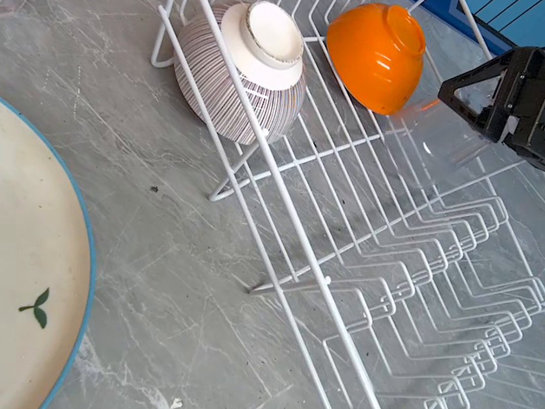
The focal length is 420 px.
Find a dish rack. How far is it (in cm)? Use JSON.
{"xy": [409, 294], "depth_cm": 41.7}
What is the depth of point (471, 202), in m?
0.541
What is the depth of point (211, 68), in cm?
29.6
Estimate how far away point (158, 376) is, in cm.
26.8
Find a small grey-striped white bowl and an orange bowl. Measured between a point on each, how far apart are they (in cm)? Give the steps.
Small grey-striped white bowl: at (277, 104), depth ≈ 31.4 cm
Orange bowl: at (376, 37), depth ≈ 40.9 cm
Offset across the image ≈ 12.8 cm
Depth offset = 40.9 − 31.4 = 9.5 cm
Total distance = √(offset across the image² + depth offset²) = √(12.8² + 9.5²) = 15.9 cm
